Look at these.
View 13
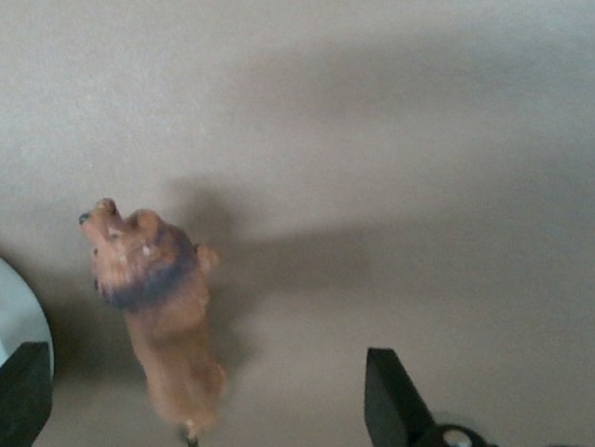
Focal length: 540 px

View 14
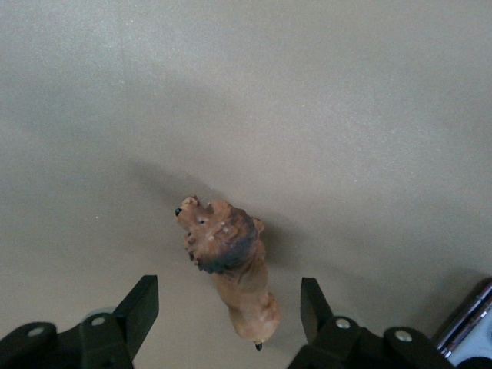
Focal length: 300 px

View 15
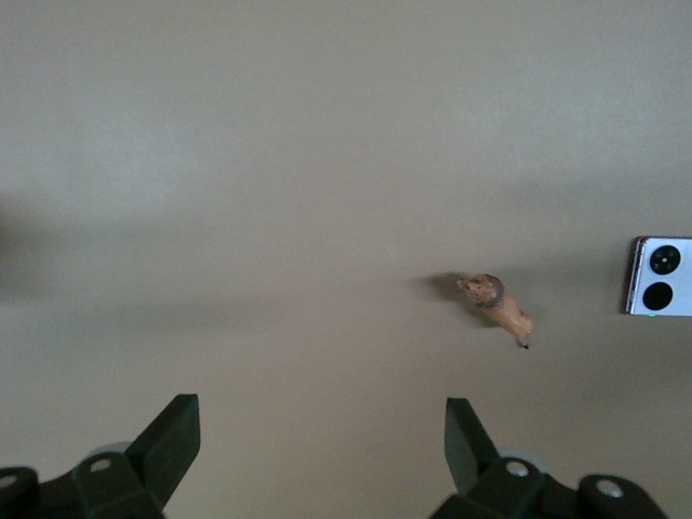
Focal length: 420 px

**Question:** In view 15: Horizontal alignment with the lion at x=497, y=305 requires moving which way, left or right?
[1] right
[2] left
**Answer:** [1] right

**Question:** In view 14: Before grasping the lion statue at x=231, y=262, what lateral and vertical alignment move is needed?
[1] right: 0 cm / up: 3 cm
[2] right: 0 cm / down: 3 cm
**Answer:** [1] right: 0 cm / up: 3 cm

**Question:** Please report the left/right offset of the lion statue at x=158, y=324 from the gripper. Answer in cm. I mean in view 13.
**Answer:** left: 2 cm

